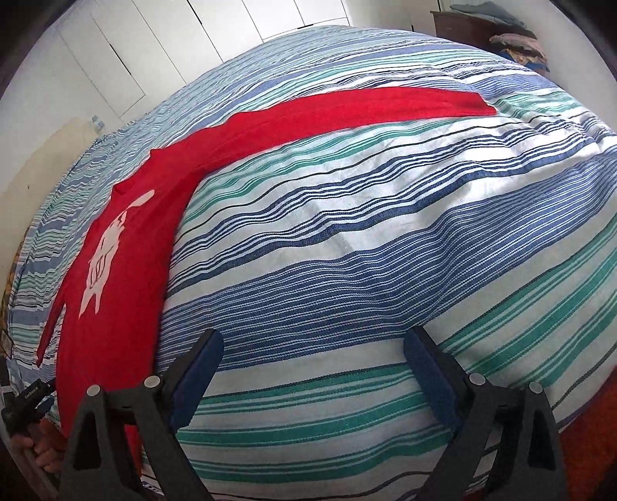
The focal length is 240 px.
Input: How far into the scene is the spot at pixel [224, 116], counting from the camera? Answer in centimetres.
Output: Depth: 35.3 cm.
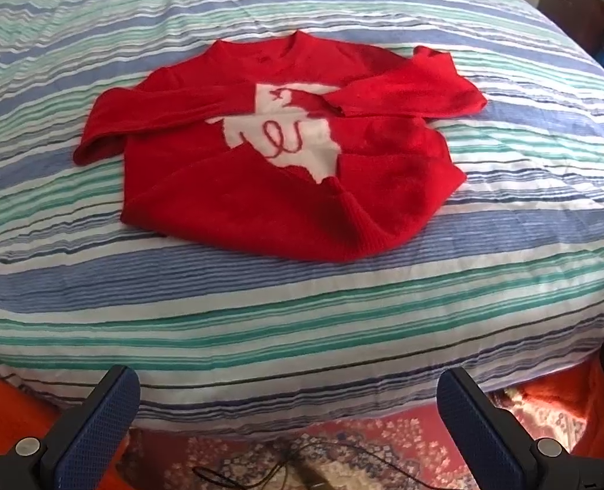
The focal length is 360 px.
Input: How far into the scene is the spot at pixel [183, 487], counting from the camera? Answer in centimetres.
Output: Depth: 58.1 cm.
